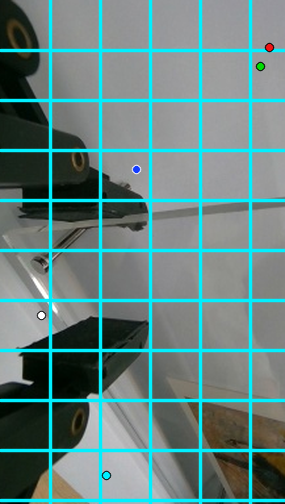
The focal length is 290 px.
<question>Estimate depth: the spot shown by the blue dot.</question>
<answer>158 mm.</answer>
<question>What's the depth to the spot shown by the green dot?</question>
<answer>198 mm.</answer>
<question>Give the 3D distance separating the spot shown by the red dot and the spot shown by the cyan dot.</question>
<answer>324 mm.</answer>
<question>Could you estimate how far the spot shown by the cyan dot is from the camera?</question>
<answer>202 mm.</answer>
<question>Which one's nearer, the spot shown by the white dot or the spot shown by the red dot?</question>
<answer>The spot shown by the white dot.</answer>
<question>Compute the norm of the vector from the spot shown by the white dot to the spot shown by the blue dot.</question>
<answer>93 mm.</answer>
